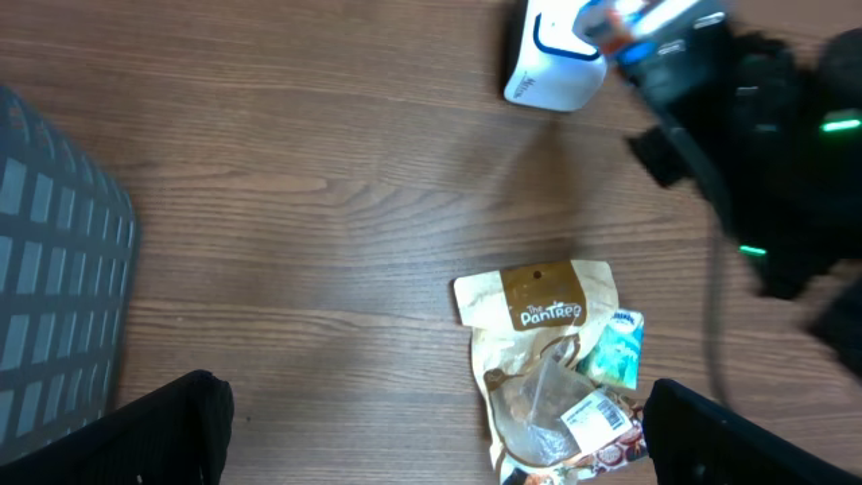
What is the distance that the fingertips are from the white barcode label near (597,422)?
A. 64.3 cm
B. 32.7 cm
B
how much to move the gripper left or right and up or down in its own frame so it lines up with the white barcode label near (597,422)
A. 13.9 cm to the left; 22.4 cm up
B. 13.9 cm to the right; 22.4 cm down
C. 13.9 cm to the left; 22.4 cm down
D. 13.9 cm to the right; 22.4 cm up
B
